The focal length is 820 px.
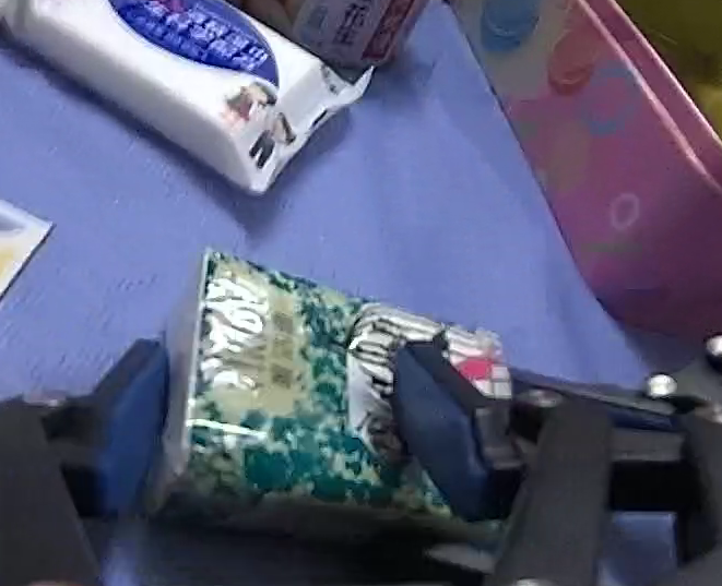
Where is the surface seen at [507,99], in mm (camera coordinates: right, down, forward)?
(63, -81, 335)

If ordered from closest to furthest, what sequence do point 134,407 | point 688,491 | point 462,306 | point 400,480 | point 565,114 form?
point 688,491 → point 134,407 → point 400,480 → point 462,306 → point 565,114

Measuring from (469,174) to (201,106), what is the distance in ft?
0.357

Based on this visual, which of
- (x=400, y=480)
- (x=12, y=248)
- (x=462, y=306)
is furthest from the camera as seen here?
(x=462, y=306)

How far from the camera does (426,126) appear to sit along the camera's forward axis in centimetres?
29.1

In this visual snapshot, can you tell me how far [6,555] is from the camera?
2.71 inches

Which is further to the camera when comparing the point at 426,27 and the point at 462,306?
the point at 426,27

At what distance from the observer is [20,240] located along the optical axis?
0.168 meters

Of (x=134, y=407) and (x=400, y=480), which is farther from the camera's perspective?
(x=400, y=480)

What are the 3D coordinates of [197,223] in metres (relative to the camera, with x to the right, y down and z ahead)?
(-0.041, -0.017, 0.200)

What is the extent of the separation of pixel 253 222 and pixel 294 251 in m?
0.013

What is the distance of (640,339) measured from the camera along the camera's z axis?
10.58 inches

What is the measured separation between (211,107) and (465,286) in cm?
8.9

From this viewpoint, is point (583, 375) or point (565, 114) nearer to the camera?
point (583, 375)

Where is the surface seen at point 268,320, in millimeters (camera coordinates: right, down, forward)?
(-16, 5, 142)

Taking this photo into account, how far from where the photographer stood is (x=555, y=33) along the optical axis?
1.028 ft

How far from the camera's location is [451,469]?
0.367ft

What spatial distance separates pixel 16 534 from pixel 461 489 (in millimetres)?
59

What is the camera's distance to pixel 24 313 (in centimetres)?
15.7

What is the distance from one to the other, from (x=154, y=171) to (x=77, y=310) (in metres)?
0.055

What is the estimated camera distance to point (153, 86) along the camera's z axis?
208mm

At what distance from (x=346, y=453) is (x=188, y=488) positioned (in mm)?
27

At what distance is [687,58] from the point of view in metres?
0.558
